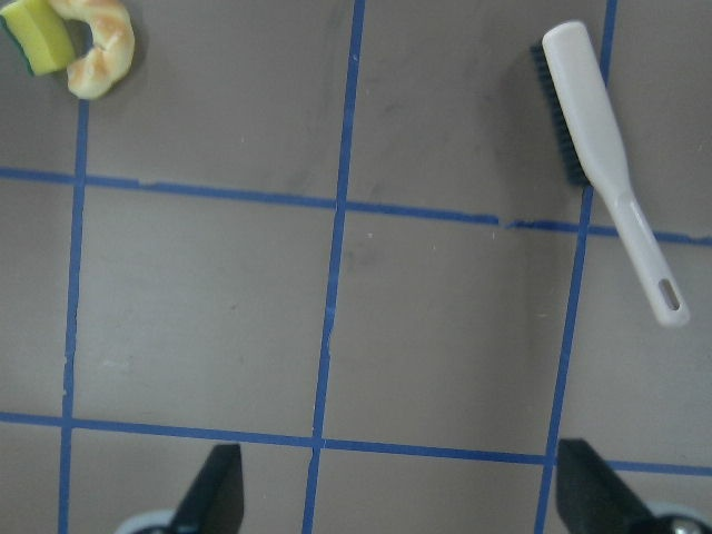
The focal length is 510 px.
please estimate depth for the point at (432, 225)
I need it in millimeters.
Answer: 498 millimeters
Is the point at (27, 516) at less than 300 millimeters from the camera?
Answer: No
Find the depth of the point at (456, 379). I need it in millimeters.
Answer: 514 millimeters
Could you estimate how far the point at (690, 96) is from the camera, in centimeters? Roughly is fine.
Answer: 49 centimeters
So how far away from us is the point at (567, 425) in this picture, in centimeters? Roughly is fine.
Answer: 52 centimeters
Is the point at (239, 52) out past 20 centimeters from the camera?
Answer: Yes
